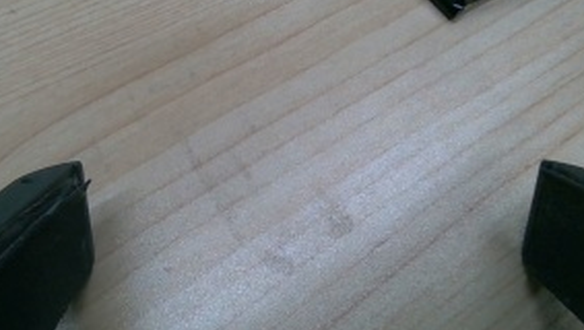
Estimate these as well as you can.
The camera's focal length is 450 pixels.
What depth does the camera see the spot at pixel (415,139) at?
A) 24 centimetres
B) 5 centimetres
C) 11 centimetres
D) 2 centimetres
C
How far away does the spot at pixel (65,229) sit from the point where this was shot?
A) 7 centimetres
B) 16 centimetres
A
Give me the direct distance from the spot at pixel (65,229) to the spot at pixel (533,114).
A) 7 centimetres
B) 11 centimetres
B
